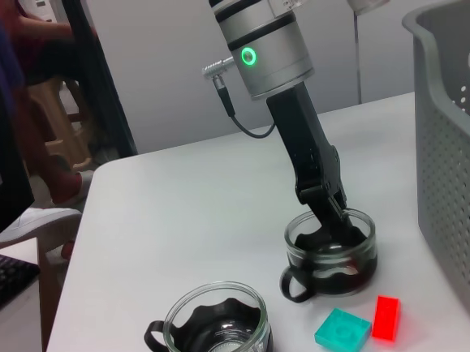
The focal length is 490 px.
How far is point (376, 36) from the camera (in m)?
0.754
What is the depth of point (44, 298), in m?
0.813
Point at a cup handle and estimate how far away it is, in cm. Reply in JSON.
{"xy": [151, 340], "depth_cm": 37.0}
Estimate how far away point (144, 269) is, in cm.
48.6
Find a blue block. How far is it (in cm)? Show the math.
Position in the image: (344, 332)
Edge pixels: (323, 322), (364, 343)
Apparent size = √((364 − 323)² + (343 − 322)²) = 46 px
Actual size ≈ 3.3 cm
Depth = focal length × actual size / apparent size = 490 × 3.3 / 46 = 35.2 cm
